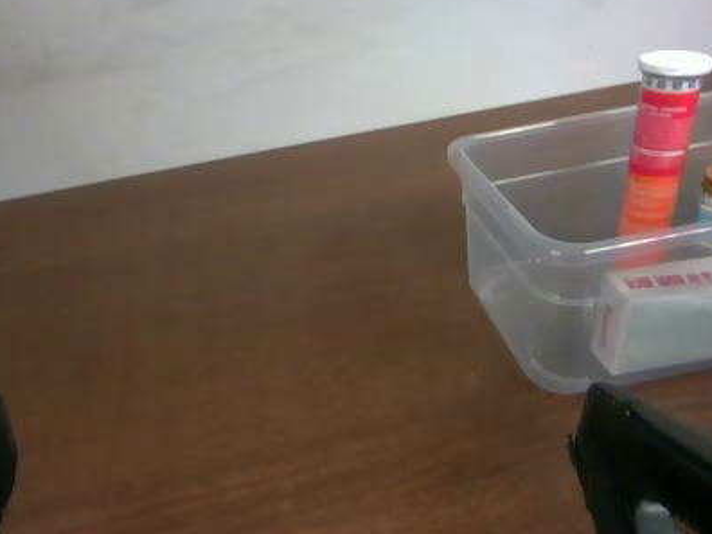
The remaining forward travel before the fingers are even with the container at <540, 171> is 0.269 m.
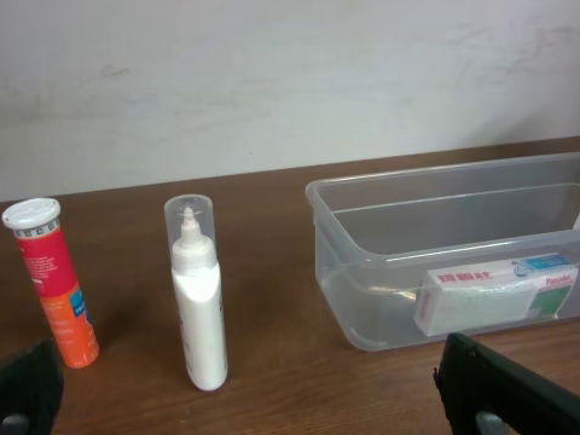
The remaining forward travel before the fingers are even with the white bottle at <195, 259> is 0.133 m.
